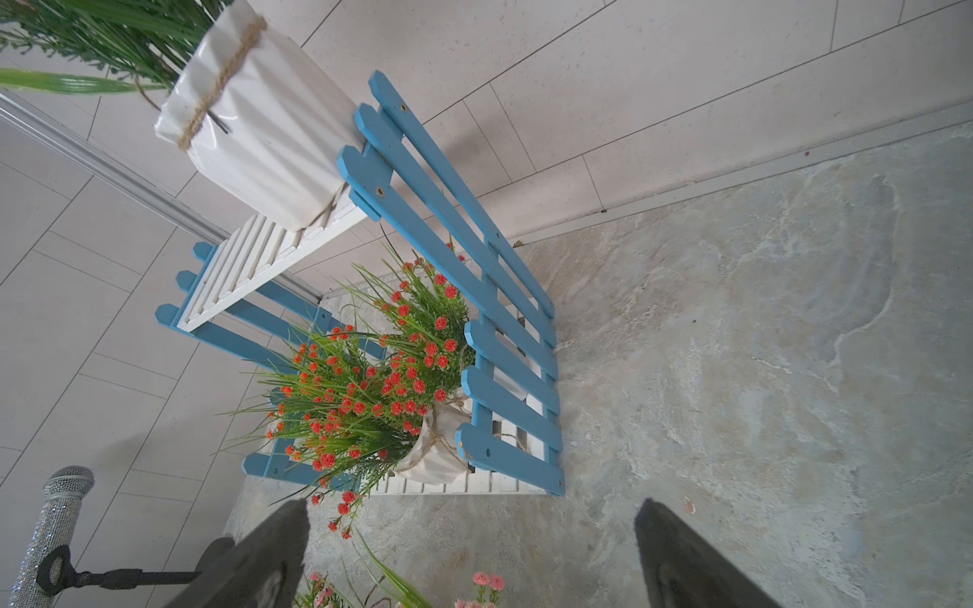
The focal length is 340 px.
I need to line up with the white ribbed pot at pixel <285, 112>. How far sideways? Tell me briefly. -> Estimate: 101 millimeters to the left.
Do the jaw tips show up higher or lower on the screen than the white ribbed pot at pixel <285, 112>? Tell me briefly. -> The jaw tips are lower in the shot.
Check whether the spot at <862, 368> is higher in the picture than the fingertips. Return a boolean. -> True.
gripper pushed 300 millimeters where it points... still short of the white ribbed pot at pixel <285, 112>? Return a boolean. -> false
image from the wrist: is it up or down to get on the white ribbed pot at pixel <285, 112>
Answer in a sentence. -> Camera frame says up.
